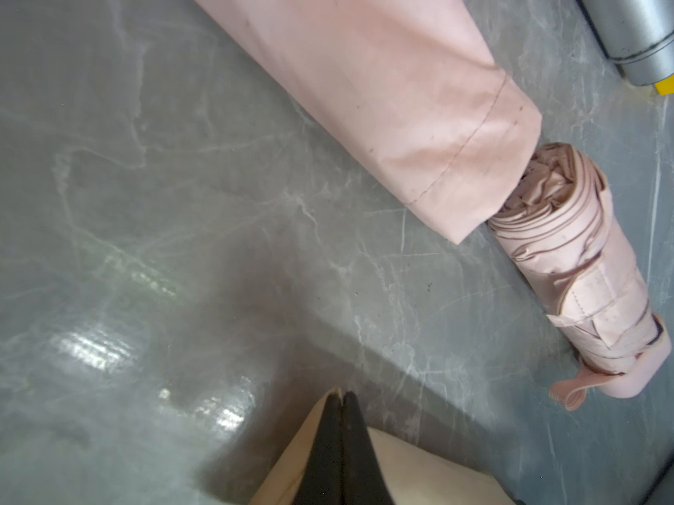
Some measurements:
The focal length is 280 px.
The straight-line distance between the surface at (67, 193) and the surface at (342, 386) is twelve centimetres.
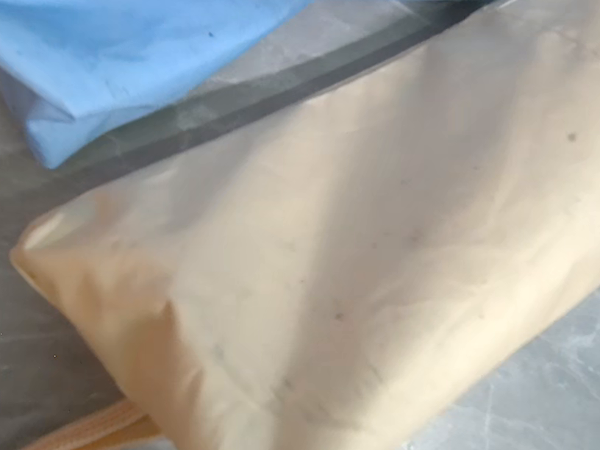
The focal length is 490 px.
The straight-line distance between the surface at (596, 368) and the surface at (529, 145) is eleven centimetres.
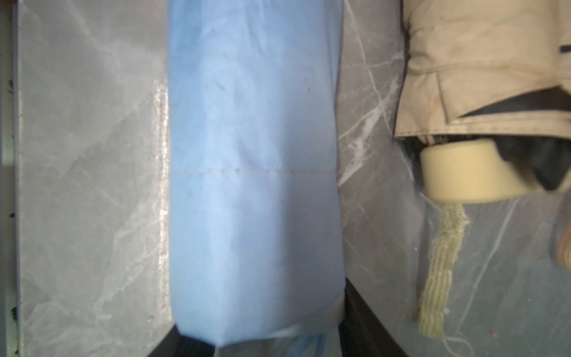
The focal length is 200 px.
The straight-line distance between the surface at (266, 139) and the surface at (142, 275) is nine centimetres.
